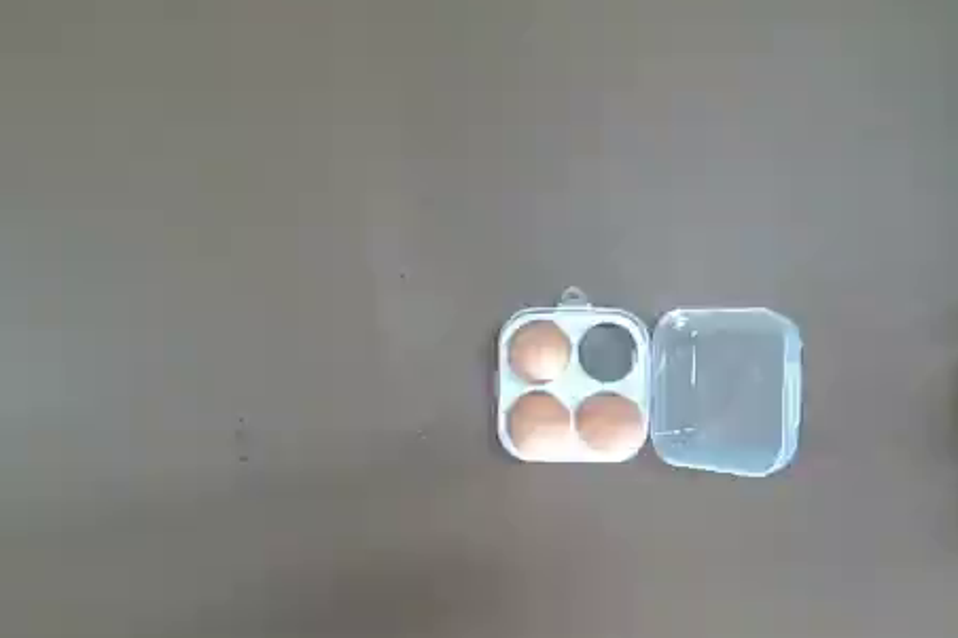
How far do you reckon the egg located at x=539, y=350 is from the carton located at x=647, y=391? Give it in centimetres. roughly 7.8 cm
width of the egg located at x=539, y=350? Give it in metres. roughly 0.039 m
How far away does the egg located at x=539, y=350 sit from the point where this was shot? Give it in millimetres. roughly 546 mm
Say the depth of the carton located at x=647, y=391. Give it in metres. roughly 0.556 m
